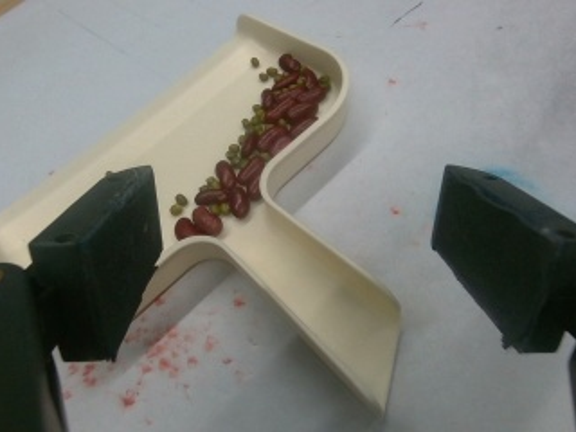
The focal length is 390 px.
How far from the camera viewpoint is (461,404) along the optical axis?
0.115 metres

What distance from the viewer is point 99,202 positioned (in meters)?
0.085

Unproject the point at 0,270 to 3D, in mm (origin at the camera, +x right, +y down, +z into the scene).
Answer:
(-53, 10, 70)

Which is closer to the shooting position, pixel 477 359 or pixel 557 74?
pixel 477 359

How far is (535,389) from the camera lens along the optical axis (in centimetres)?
11.4

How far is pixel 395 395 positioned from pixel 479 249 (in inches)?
2.19

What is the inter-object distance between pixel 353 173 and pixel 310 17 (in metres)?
0.117

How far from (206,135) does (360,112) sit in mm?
75

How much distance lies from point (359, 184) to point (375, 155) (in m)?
0.016

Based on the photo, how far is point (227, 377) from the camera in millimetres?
131

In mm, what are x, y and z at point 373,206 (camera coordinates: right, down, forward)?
(33, -4, 154)

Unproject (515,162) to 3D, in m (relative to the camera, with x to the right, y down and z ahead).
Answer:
(0.088, -0.020, 0.152)

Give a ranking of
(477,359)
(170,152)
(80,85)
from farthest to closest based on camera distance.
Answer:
(80,85) → (170,152) → (477,359)

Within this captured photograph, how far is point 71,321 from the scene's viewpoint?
0.073m

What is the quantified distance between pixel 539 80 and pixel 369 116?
7.3 centimetres

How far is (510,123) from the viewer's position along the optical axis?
16.2 cm

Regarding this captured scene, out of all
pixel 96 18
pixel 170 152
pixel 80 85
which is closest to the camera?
pixel 170 152

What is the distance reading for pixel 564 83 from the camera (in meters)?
0.167

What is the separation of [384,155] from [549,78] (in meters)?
0.080

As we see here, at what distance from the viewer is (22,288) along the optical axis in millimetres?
65

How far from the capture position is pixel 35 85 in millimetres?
248

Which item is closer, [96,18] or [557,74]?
[557,74]

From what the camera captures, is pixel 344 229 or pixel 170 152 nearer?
pixel 344 229
